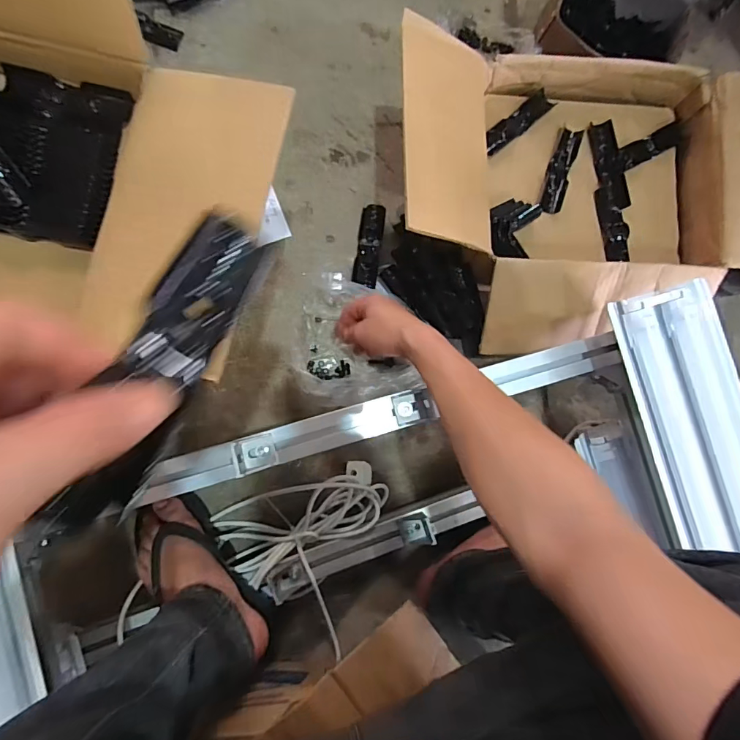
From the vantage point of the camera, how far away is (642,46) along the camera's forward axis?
74.4 centimetres

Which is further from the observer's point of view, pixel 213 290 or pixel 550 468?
pixel 550 468

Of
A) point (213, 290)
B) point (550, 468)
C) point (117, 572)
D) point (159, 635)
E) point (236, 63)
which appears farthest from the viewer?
point (236, 63)

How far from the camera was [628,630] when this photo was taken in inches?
9.27

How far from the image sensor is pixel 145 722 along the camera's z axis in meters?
0.338

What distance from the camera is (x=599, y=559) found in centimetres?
26.6

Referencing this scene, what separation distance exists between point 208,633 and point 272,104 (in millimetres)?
478

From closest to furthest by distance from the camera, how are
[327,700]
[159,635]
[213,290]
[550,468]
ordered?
1. [213,290]
2. [550,468]
3. [159,635]
4. [327,700]

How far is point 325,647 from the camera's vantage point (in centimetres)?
63.3

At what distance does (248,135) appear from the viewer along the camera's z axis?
36.8 centimetres

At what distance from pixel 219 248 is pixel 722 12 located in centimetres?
105.6

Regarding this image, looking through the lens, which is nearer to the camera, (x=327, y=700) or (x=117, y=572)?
(x=327, y=700)

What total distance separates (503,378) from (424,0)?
0.636 m

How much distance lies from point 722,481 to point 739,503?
25 millimetres

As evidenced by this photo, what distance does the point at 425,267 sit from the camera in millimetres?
632

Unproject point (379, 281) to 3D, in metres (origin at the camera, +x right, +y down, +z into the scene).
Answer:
(0.015, -0.132, 0.662)

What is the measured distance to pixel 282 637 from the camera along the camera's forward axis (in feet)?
2.068

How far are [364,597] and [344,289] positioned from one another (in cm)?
42.9

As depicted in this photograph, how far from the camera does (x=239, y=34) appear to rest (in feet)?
2.253

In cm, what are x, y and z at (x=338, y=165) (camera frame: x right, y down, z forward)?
(-4.8, -31.8, 68.7)

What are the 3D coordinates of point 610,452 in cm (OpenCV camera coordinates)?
(30.7, 10.6, 56.4)

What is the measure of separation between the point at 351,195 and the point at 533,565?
1.876 feet

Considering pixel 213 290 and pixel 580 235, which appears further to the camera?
pixel 580 235
